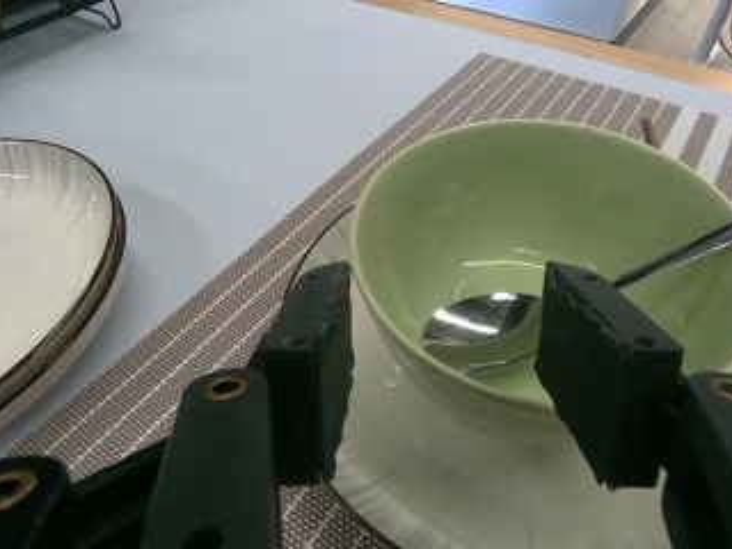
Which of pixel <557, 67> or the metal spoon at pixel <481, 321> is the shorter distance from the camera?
Between pixel <557, 67> and the metal spoon at pixel <481, 321>, the one more in the foreground is the metal spoon at pixel <481, 321>.
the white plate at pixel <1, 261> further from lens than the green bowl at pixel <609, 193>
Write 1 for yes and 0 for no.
1
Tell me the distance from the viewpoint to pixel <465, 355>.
Pixel <465, 355> is at a depth of 17.0cm.
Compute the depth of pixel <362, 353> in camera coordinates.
Looking through the camera, pixel <362, 353> is about 20.2cm away.
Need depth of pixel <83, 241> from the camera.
Along the camera's viewing axis, pixel <83, 241> is 24.2cm out.
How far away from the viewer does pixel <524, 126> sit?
The z-distance from the camera to pixel <524, 126> is 18.5cm.
